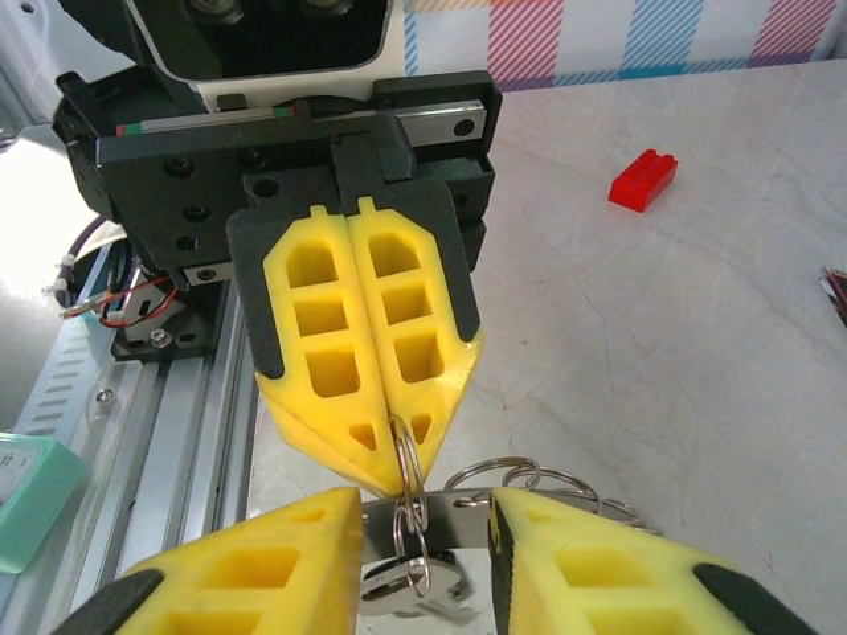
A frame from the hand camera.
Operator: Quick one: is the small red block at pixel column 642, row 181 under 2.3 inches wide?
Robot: yep
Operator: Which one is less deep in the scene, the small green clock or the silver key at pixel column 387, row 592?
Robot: silver key
